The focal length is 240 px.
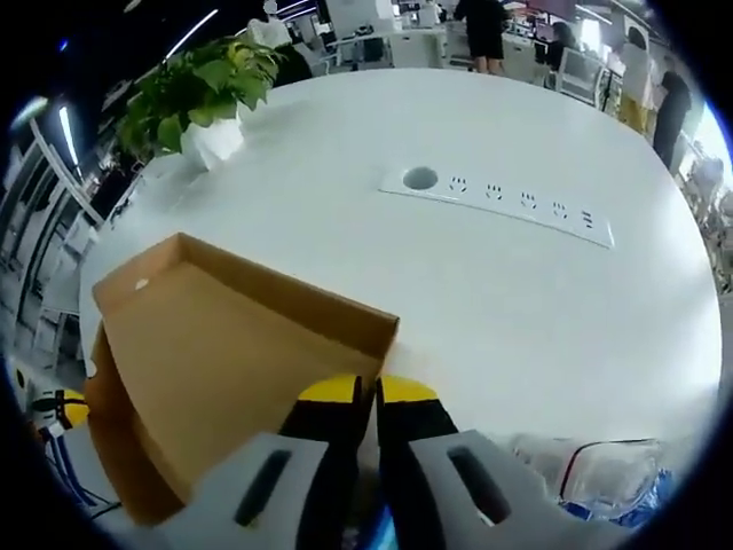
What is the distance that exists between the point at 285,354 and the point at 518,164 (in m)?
0.339

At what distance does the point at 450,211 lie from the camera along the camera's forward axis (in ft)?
0.755

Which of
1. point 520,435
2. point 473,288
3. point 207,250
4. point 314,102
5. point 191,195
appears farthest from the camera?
point 314,102

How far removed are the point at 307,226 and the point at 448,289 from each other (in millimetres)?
162

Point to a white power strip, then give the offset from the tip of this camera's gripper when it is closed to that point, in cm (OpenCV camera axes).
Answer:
[504, 201], offset (13.7, -13.1, 9.7)

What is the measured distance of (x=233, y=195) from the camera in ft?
1.102

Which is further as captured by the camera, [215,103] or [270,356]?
[215,103]

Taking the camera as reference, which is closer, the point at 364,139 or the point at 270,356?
the point at 270,356

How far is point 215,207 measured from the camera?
13.09 inches

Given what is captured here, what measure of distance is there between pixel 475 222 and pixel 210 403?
28.2 centimetres

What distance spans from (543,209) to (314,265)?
0.255 metres

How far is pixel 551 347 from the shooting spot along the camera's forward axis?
14.5 cm

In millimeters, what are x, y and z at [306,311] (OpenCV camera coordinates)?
(-45, 29, 170)

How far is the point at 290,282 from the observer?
0.538ft

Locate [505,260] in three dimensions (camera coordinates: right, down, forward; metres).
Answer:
(0.124, -0.009, 0.191)

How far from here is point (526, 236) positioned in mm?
198

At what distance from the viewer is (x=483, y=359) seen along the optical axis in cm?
15.6

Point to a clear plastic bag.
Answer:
(596, 481)

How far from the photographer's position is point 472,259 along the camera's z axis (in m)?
0.199
